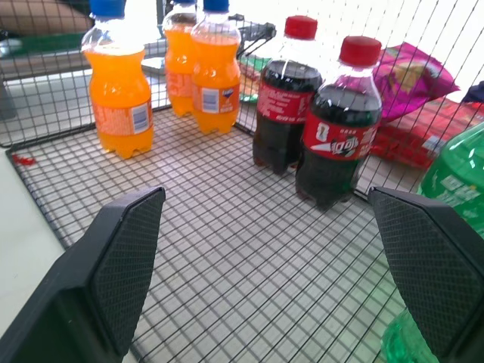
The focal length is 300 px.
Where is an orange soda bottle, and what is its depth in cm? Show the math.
Position in the image: (119, 91)
Edges: (90, 82), (142, 73)
Apparent size = sqrt((142 - 90)^2 + (82 - 73)^2) = 53 px
Actual size ≈ 5.3 cm
Distance = focal length * actual size / apparent size = 300 * 5.3 / 53 = 30.0 cm
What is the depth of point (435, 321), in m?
0.069
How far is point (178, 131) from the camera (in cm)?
42.2
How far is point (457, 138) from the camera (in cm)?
21.0
